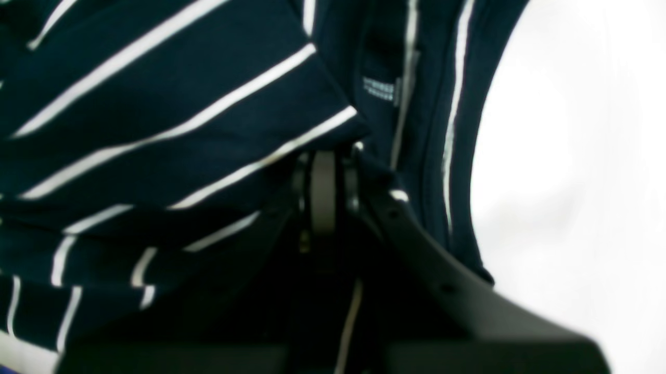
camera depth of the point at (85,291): 12.3 cm
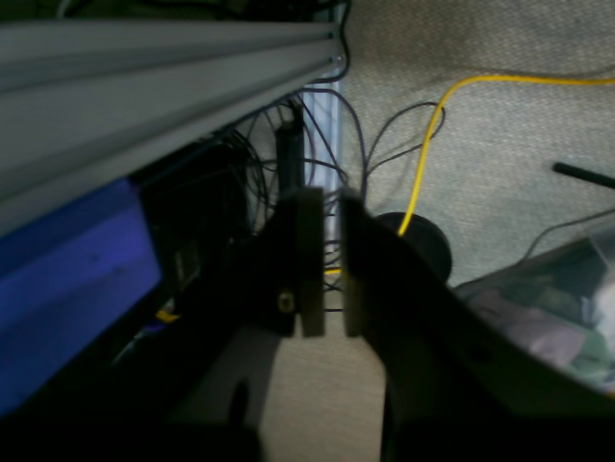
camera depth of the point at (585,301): 59.4 cm
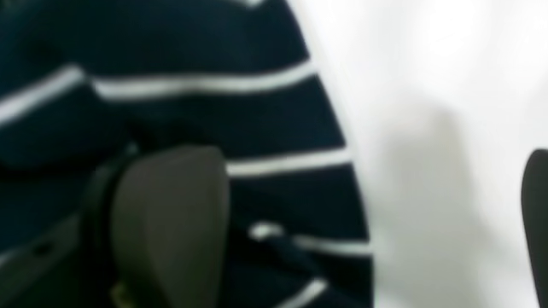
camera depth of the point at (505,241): 13.0 cm
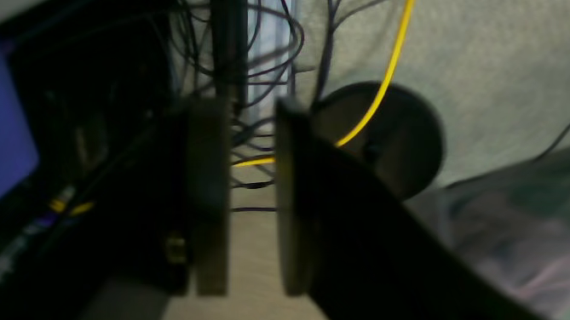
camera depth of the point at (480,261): 63.0 cm
